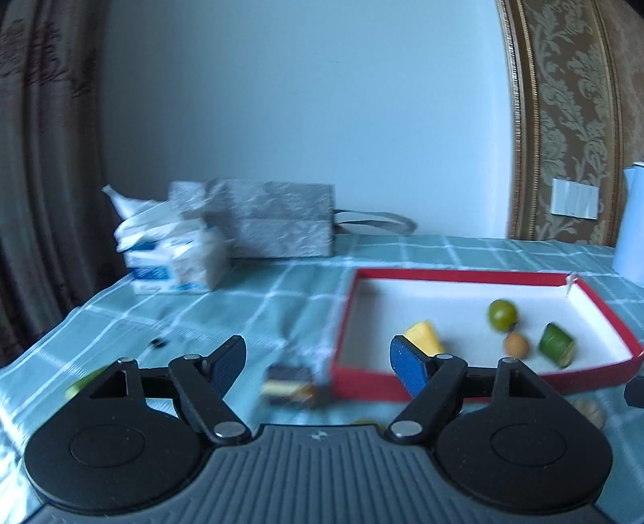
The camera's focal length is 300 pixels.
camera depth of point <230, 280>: 432 millimeters
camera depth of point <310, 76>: 655 millimeters
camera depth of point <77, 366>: 237 millimeters
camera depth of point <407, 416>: 63 millimeters
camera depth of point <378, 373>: 199 millimeters
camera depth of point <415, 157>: 690 millimeters
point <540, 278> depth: 325 millimeters
